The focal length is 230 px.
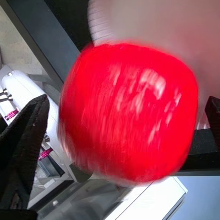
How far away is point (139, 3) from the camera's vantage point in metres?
0.130

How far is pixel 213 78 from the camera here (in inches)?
4.93

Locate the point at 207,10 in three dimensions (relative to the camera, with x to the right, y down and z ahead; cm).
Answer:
(4.6, -4.7, 10.7)

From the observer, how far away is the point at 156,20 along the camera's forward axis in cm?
13.0

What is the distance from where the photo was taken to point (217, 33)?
0.109 m

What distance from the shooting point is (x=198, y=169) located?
0.168m

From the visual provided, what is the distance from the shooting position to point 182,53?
0.131 meters

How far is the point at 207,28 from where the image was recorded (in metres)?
0.112

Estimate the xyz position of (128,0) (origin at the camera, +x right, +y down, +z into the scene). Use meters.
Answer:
(0.011, -0.064, 0.134)

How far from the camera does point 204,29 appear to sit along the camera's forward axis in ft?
0.371

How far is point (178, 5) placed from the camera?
0.116 metres

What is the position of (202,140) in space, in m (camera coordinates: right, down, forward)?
(0.069, 0.023, 0.170)
